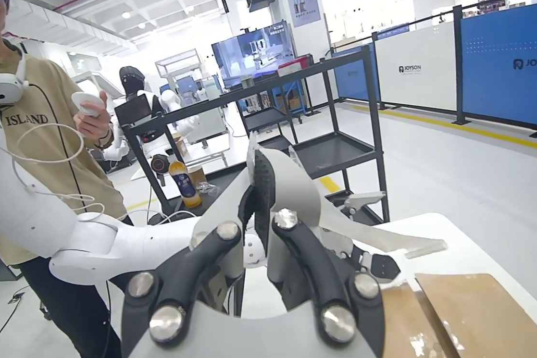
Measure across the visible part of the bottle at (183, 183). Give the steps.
True size ≈ 17.1 cm
Edges: (173, 162), (195, 206)
Size in pixels = √((195 − 173)² + (206 − 162)²) = 49 px
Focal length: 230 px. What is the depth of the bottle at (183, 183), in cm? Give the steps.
Distance from the camera = focal length × true size / size in pixels = 230 × 17.1 / 49 = 80.3 cm
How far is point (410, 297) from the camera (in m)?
0.321
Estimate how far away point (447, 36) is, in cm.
200.7
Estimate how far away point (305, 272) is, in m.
0.074
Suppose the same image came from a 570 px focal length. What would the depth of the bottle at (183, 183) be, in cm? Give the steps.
Distance from the camera = focal length × true size / size in pixels = 570 × 17.1 / 49 = 198.9 cm
